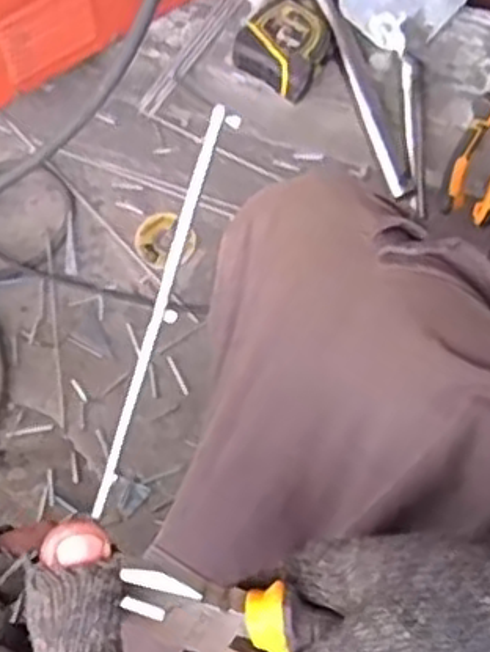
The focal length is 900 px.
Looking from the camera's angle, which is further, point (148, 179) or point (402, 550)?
point (148, 179)

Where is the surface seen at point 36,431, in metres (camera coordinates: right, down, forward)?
(-0.207, 0.105, 0.870)

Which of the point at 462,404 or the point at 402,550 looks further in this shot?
the point at 462,404

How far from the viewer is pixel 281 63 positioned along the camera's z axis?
0.869 m

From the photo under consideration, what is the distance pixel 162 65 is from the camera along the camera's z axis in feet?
3.035

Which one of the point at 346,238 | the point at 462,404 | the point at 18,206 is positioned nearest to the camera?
the point at 462,404

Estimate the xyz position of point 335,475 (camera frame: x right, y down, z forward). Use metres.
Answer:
(0.051, 0.086, 0.513)

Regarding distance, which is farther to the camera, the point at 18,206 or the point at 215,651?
the point at 18,206

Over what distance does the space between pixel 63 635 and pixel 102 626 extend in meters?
0.012

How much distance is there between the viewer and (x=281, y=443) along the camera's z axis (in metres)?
0.518

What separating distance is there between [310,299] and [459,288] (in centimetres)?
9.6

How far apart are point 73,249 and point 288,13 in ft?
1.009

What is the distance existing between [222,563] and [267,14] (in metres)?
0.572

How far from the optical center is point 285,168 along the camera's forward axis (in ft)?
3.249

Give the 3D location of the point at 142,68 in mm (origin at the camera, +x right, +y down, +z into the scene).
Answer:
(-106, -258, 928)

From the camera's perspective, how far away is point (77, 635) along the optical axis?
0.258 meters

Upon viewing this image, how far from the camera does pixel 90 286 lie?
916 millimetres

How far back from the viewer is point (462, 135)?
2.944ft

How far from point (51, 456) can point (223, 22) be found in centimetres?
46.6

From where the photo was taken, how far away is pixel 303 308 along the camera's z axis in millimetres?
549

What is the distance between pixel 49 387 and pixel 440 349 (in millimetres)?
480

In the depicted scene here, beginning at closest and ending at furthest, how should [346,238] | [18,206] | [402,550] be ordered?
1. [402,550]
2. [346,238]
3. [18,206]

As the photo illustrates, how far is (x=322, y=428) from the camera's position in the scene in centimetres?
51.6
